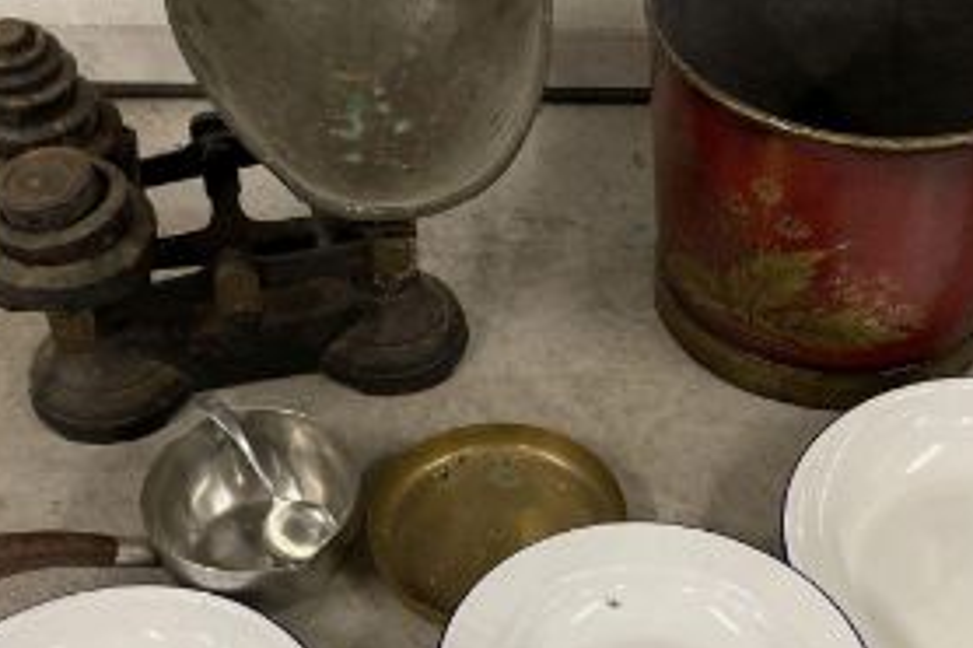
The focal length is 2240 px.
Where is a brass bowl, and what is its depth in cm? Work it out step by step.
Location: (477, 506)
Endpoints: (372, 548), (600, 460)
Size in the image = sqrt((600 - 372)**2 + (548 - 460)**2) = 244 px
Real size ~ 13.5 cm
Depth = focal length * real size / size in the image = 2240 * 13.5 / 244 = 123.9 cm
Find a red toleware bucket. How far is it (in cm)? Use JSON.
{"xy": [855, 131], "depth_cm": 137.1}
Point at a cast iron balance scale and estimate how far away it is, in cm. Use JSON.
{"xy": [299, 96], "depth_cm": 123.7}
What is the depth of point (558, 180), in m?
1.454
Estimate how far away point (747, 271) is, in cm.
123.7
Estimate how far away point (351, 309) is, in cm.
128.0
